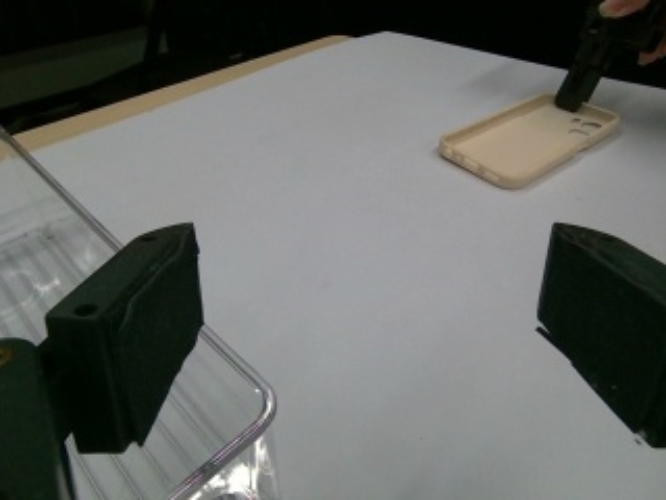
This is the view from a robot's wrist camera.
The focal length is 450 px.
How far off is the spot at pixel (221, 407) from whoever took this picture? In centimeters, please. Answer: 20.3 centimeters
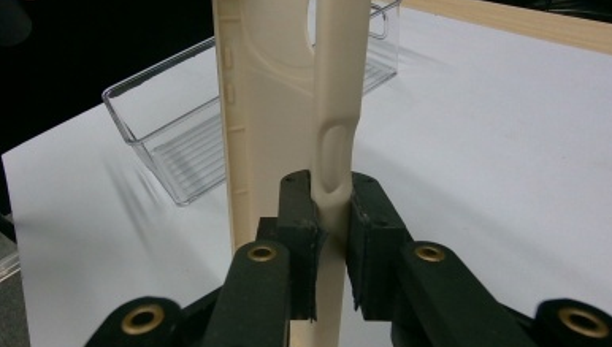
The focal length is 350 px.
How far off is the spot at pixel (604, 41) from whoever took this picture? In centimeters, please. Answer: 35.2 centimeters
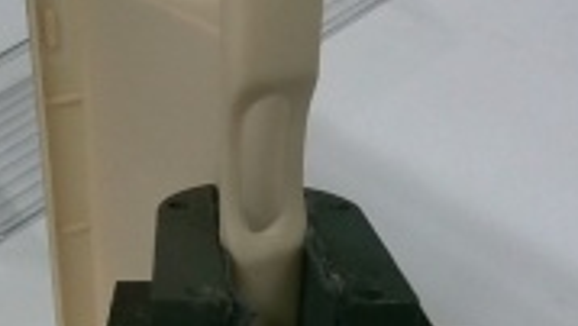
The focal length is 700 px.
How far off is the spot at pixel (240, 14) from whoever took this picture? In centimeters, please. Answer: 7.2 centimeters
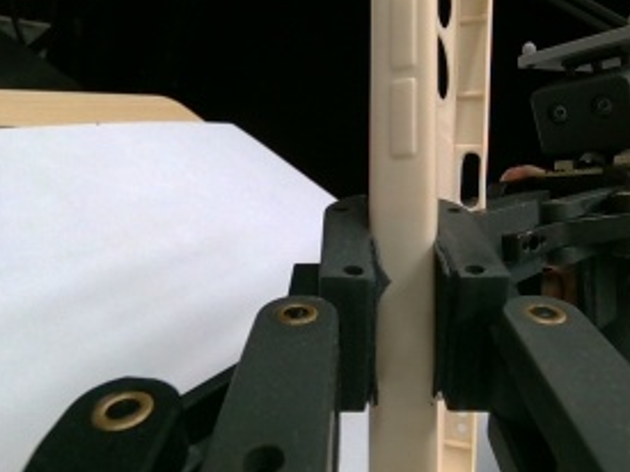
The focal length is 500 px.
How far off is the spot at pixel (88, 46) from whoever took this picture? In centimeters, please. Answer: 111.9 centimeters
